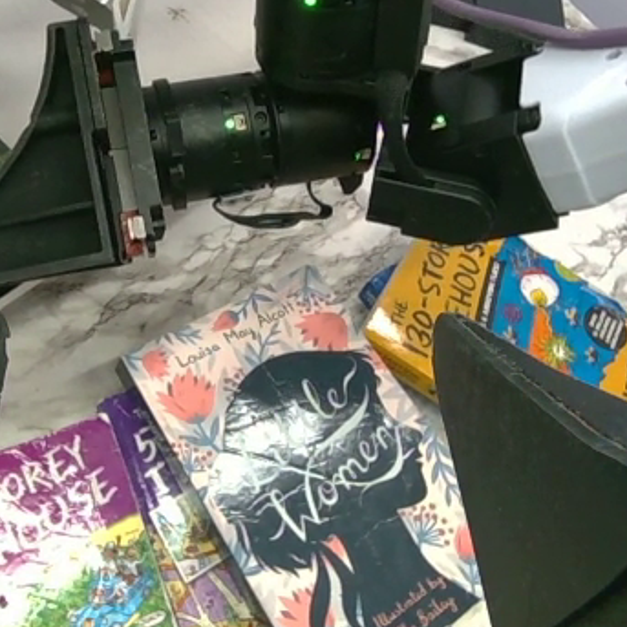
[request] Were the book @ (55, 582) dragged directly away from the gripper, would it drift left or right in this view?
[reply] left
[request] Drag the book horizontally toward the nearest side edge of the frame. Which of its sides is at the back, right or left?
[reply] right
